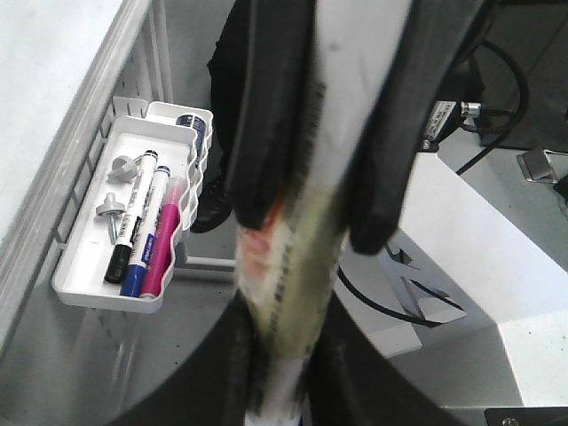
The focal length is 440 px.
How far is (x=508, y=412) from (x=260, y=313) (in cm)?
37.5

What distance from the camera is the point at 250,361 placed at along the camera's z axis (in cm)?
9.0

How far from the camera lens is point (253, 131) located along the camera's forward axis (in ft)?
0.240

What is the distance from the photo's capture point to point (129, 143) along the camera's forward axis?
0.466 m

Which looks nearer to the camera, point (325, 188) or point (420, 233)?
point (325, 188)

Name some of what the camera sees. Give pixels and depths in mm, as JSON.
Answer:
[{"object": "barrel", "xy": [297, 266], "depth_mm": 84}, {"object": "white tray", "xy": [98, 285], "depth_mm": 366}]

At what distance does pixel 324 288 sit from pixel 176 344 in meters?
1.019

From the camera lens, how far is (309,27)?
7.4cm

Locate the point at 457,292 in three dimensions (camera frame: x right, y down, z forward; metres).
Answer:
(0.166, 0.093, 0.422)

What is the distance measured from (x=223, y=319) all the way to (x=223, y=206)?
1173 mm

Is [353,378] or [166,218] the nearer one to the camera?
[353,378]

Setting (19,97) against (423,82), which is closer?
(423,82)

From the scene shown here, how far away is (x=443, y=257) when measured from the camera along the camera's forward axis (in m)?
0.412

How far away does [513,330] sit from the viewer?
41.9 cm

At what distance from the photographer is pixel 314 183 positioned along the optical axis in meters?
0.077

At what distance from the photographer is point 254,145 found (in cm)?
7.3

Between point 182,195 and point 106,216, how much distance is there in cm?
7.0

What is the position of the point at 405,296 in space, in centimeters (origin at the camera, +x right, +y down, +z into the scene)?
(13.1, 11.1, 47.8)
